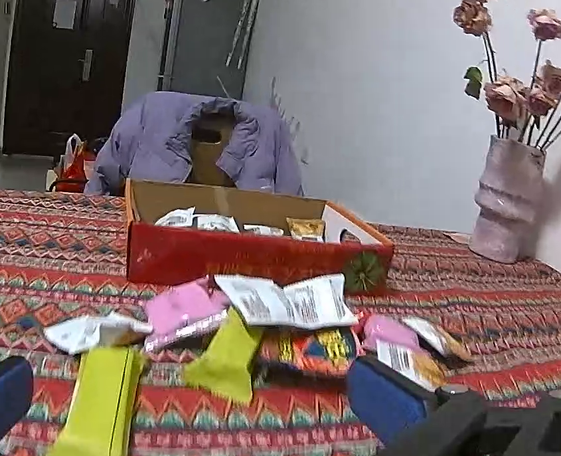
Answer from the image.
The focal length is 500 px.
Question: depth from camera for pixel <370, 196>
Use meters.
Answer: 1.710 m

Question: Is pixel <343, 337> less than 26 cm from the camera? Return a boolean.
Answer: false

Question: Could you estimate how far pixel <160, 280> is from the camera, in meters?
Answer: 0.536 m

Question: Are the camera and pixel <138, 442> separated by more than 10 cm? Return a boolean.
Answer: true

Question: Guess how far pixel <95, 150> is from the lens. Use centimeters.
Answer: 181.6 cm

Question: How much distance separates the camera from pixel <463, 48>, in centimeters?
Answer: 125.6 cm

